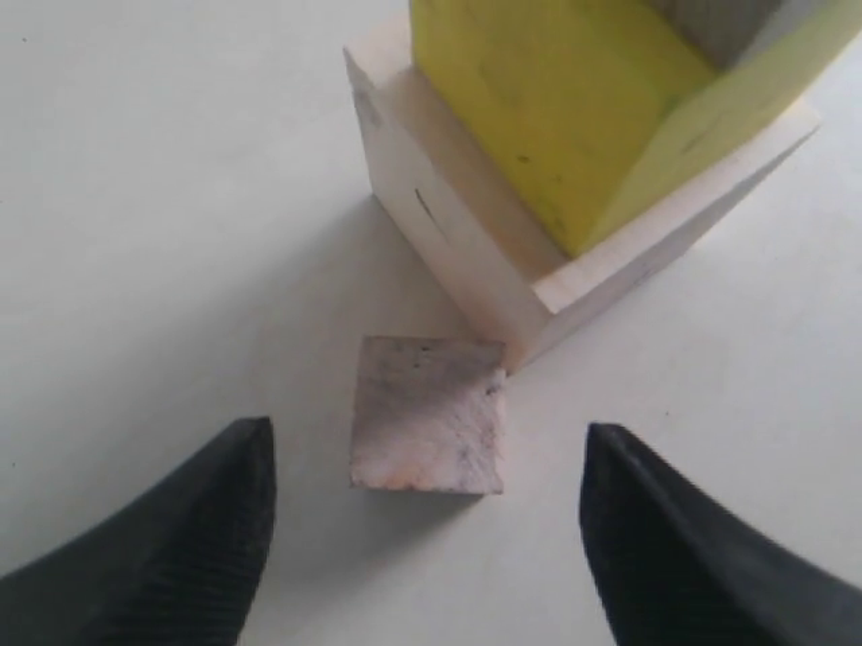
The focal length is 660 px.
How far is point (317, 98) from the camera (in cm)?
24.3
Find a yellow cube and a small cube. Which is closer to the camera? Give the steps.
Yellow cube: at (597, 108), depth ≈ 9.9 cm
Small cube: at (428, 396), depth ≈ 17.2 cm
Compare the depths: 9.9 < 17.2
Closer to the camera: yellow cube
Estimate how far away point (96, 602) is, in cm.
6.4
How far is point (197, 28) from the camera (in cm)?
25.1
